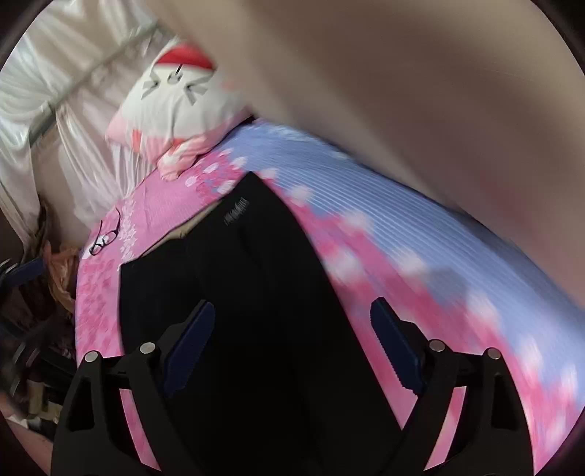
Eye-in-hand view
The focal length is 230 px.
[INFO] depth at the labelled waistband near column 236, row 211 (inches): 12.4
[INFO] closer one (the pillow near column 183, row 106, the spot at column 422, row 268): spot at column 422, row 268
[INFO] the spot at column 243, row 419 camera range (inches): 6.1
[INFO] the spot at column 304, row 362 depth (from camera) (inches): 7.0
